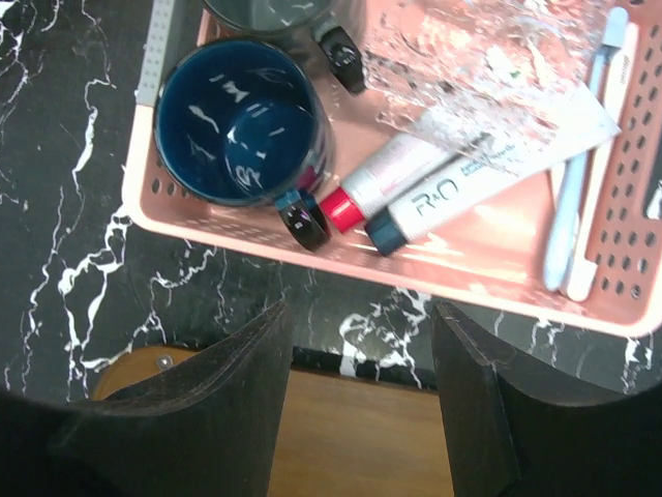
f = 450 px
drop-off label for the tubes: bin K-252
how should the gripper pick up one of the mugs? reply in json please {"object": "mug", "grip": "hold the handle or pinch the rim gently", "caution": "lift straight up and avoid knocking the other mug"}
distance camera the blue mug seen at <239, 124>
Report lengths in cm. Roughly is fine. 31
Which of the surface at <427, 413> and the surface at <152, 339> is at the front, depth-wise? surface at <427, 413>
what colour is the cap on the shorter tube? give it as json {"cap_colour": "red"}
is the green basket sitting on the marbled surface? the basket is pink, not green
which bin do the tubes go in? the tubes go in bin K-252.
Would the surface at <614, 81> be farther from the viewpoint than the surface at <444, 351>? Yes.
